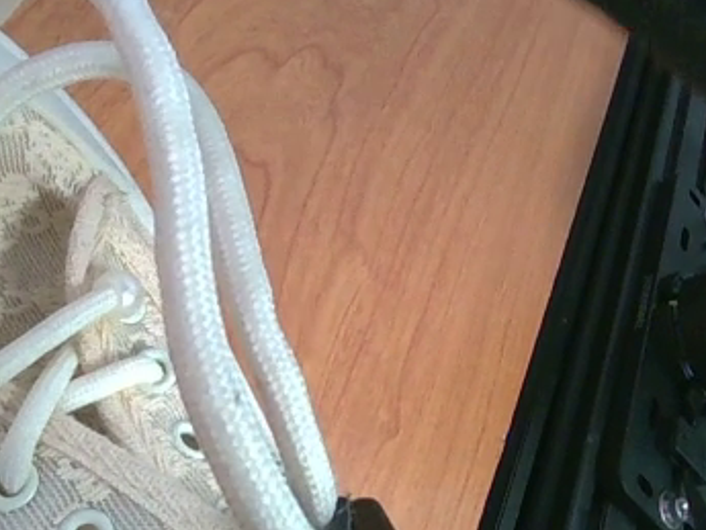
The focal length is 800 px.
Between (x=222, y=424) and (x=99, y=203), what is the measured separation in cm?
10.1

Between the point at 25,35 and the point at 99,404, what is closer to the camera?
the point at 99,404

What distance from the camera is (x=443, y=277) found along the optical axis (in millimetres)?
299

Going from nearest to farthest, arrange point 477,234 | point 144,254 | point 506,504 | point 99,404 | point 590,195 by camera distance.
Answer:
point 99,404 → point 144,254 → point 506,504 → point 477,234 → point 590,195

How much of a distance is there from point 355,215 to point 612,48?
0.823 feet

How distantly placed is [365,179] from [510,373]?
0.093m

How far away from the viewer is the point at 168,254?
2.96 inches

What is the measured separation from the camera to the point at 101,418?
143 mm

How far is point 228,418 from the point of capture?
0.072 m

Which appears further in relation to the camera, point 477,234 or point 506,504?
point 477,234

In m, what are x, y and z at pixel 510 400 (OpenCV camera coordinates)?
(0.059, 0.051, 0.303)

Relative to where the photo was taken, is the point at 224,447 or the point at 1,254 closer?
the point at 224,447

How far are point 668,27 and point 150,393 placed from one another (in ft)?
0.341

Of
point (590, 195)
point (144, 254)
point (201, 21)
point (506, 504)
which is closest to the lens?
point (144, 254)

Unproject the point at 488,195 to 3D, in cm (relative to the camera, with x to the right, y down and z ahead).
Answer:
(5.5, -2.9, 33.3)

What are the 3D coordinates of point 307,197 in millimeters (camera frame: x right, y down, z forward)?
(-15, -22, 266)

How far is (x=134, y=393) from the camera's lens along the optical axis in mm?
144

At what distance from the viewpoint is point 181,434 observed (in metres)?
0.144

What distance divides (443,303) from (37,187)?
6.68 inches

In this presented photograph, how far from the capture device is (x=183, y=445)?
0.467 ft

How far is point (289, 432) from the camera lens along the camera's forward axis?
0.084 meters

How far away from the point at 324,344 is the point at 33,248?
11.2cm

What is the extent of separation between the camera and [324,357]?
0.250 metres
